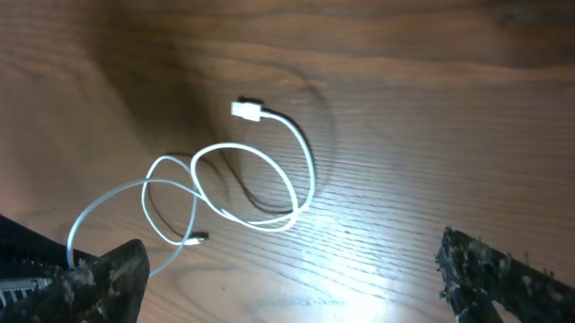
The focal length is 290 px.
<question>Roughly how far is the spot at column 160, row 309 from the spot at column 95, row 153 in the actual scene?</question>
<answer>7.9 inches</answer>
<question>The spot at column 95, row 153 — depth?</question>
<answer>13.2 inches</answer>
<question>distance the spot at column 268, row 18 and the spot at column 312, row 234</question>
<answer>7.0 inches</answer>
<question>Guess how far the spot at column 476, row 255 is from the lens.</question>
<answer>3.1 inches</answer>
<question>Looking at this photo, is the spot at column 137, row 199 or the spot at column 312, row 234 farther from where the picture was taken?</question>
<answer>The spot at column 137, row 199</answer>
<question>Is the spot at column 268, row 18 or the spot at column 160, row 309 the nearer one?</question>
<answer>The spot at column 268, row 18</answer>
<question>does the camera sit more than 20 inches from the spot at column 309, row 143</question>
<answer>Nope</answer>
